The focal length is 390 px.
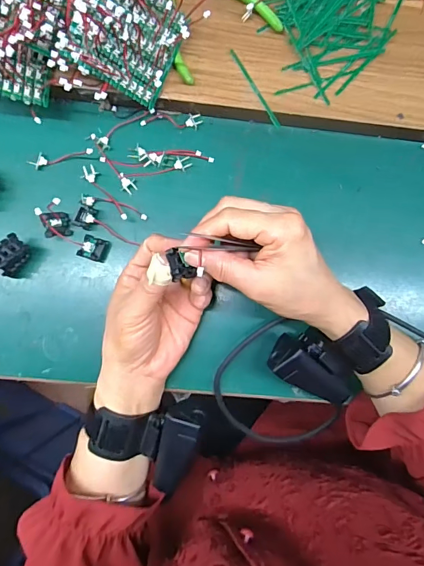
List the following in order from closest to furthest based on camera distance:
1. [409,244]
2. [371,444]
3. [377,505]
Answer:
[377,505] < [371,444] < [409,244]

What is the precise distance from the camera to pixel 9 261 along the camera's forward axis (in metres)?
0.357

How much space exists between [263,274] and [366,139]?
0.644ft

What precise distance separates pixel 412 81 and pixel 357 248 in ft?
0.544

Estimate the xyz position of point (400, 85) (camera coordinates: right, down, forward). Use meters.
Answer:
(0.177, -0.185, 0.337)

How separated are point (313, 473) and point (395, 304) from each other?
0.529ft

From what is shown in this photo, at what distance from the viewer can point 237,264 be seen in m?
0.268

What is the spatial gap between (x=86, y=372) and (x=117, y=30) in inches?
11.26

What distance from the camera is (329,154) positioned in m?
0.359

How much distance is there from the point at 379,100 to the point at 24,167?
13.28 inches

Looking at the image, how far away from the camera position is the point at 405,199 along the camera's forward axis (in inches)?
14.11

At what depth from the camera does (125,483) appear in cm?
34.1

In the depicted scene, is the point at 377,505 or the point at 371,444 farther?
the point at 371,444

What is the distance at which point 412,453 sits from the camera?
1.021 feet

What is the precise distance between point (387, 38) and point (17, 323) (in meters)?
0.427

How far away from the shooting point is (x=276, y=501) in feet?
1.043

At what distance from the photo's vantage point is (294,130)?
36.5 centimetres

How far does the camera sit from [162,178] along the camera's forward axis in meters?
0.371

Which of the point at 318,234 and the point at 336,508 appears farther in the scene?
the point at 318,234

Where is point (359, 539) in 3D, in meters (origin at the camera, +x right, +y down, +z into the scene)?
(0.094, 0.159, 0.255)

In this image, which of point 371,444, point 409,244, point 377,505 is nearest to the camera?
point 377,505

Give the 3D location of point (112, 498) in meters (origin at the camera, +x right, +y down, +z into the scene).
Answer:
(-0.074, 0.165, 0.337)
